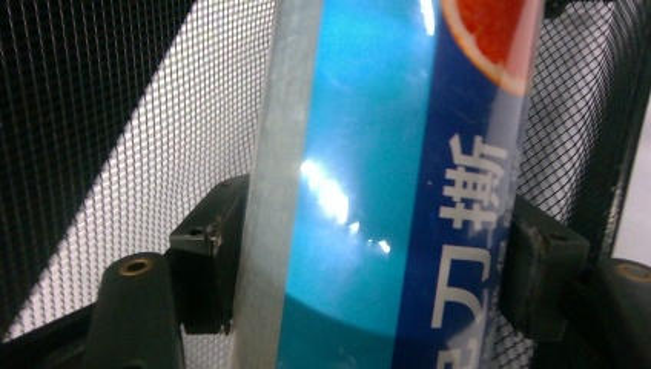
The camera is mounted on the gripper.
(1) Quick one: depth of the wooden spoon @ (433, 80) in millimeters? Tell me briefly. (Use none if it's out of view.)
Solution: none
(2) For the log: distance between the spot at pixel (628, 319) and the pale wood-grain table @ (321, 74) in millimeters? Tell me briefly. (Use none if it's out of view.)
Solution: none
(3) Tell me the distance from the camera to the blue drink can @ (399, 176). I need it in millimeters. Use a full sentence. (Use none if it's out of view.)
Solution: The distance between the lens and the blue drink can @ (399, 176) is 55 millimeters.
